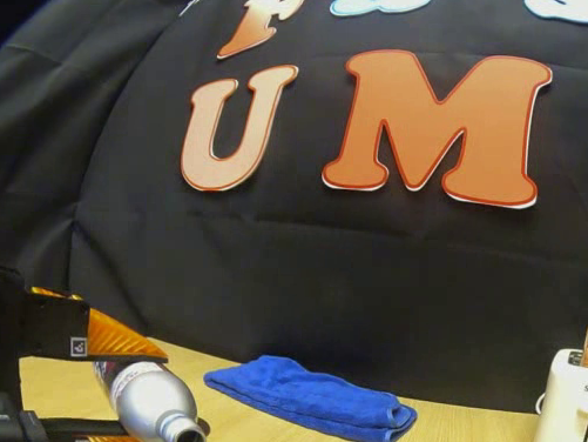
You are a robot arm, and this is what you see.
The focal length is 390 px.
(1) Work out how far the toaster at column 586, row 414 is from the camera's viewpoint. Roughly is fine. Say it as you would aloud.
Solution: Twenty-five centimetres
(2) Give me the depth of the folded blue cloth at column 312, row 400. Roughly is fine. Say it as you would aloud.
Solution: Fifty-two centimetres
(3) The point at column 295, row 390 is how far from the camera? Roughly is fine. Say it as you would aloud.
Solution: Fifty-seven centimetres
